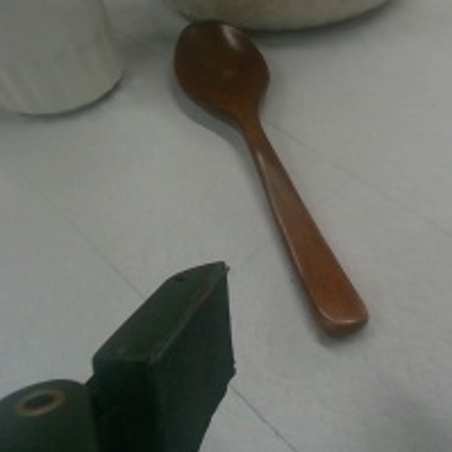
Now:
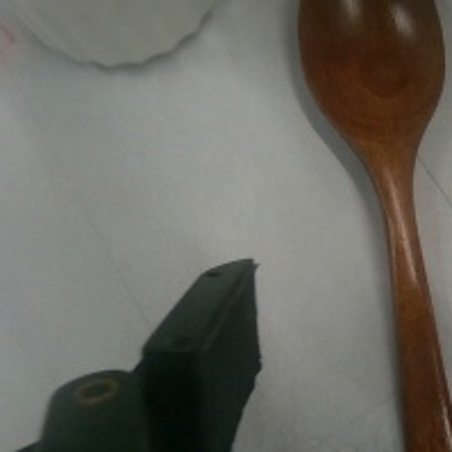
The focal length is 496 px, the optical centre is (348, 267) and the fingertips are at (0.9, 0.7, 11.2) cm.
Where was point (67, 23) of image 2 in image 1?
[25, 74]
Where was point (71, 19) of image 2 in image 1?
[28, 70]
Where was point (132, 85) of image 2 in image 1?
[71, 126]
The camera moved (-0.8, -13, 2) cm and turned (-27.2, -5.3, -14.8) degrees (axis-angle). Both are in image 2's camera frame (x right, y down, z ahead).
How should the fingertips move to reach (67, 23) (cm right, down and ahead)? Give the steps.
In image 1: (25, 74)
Lens distortion: small
Without the rotation = (25, 74) rotated by (27.2, 5.3, 14.8) degrees = (79, -382)
Parallax in y = -382 - 23 = -405 px
Pixels from centre = -382 - 267 = -649 px
Depth = (focal length × move down - pixels from centre × move ahead) / parallax = (496 × (-13) - (-649) × 2) / (-405) = (-6448 - (-1298)) / (-405) = -5150 / (-405) = 12.7 cm
Right of the camera = (x - centre x) × depth / focal length = (67 - 348) × 12.7 / 496 = -7.2 cm
Down from the camera = (y - centre y) × depth / focal length = (23 - 267) × 12.7 / 496 = -6.2 cm
From the fingertips = (right, down, depth) - fingertips = (-7.2, -6.2, 12.7) - (0.9, 0.7, 11.2) = (-8.1, -6.9, 1.5) cm
Between the fingers? no
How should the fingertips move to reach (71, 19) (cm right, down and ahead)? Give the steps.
In image 1: (28, 70)
Lens distortion: small
Without the rotation = (28, 70) rotated by (27.2, 5.3, 14.8) degrees = (83, -389)
Parallax in y = -389 - 19 = -408 px
Pixels from centre = -389 - 267 = -656 px
Depth = (focal length × move down - pixels from centre × move ahead) / parallax = (496 × (-13) - (-656) × 2) / (-408) = (-6448 - (-1312)) / (-408) = -5136 / (-408) = 12.6 cm
Right of the camera = (x - centre x) × depth / focal length = (71 - 348) × 12.6 / 496 = -7.0 cm
Down from the camera = (y - centre y) × depth / focal length = (19 - 267) × 12.6 / 496 = -6.3 cm
From the fingertips = (right, down, depth) - fingertips = (-7.0, -6.3, 12.6) - (0.9, 0.7, 11.2) = (-7.9, -7.0, 1.4) cm
Between the fingers? no
